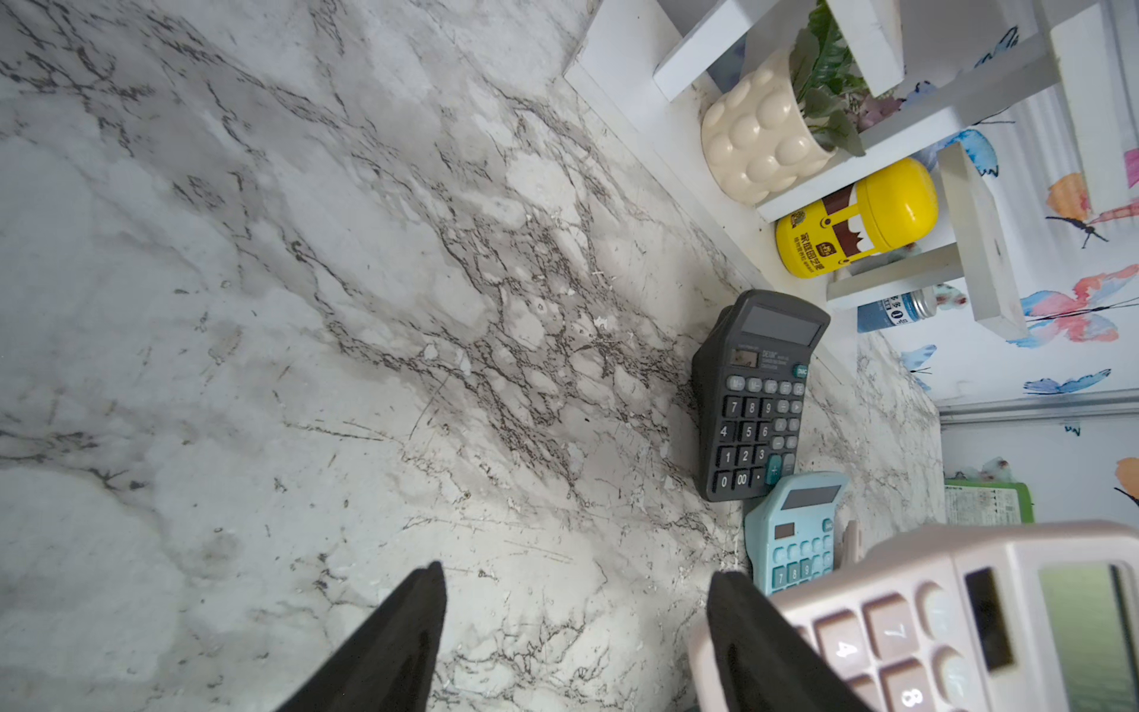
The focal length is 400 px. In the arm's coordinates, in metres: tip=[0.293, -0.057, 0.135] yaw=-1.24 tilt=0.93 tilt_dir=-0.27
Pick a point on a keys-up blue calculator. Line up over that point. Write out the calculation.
Keys-up blue calculator: at (789, 527)
Going straight down, the gripper lands at: (417, 532)
Error right in the image ≈ 0.297 m
Error up in the image ≈ -0.016 m
Image right, in the arm's axes = (cos(yaw), sin(yaw)) = (cos(-1.24), sin(-1.24)) = (0.325, -0.946)
Image up, in the arm's axes = (-sin(yaw), cos(yaw)) = (0.946, 0.325)
Move = error right × image right + error up × image up = 0.297 × (0.325, -0.946) + (-0.016) × (0.946, 0.325) = (0.081, -0.286) m
Target = tip + move = (0.293, -0.057) + (0.081, -0.286) = (0.374, -0.343) m
Distance to move = √(0.081² + (-0.286)²) = 0.297 m
Already lined up (within 0.02 m)? 0.297 ≥ 0.02, so no
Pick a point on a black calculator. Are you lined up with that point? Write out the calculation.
Black calculator: at (753, 357)
Going straight down, the gripper lands at: (417, 532)
Error right in the image ≈ 0.216 m
Error up in the image ≈ 0.103 m
Image right, in the arm's axes = (cos(yaw), sin(yaw)) = (cos(-1.24), sin(-1.24)) = (0.325, -0.946)
Image up, in the arm's axes = (-sin(yaw), cos(yaw)) = (0.946, 0.325)
Move = error right × image right + error up × image up = 0.216 × (0.325, -0.946) + 0.103 × (0.946, 0.325) = (0.168, -0.171) m
Target = tip + move = (0.293, -0.057) + (0.168, -0.171) = (0.461, -0.228) m
Distance to move = √(0.168² + (-0.171)²) = 0.240 m
Lined up (within 0.02 m)? 0.240 ≥ 0.02, so no
